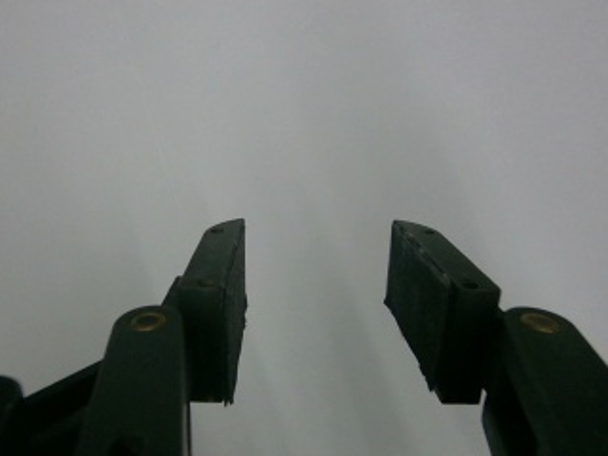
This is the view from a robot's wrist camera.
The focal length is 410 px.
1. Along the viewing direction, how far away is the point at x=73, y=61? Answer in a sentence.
The depth is 8.3 inches.
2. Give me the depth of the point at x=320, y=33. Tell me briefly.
Estimated at 8.9 inches.
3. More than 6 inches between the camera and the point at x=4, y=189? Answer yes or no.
yes
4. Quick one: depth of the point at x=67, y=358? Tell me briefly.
About 7.4 inches.
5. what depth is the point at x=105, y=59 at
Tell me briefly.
8.4 inches.
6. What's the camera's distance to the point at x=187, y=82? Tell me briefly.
Somewhere near 8.5 inches.
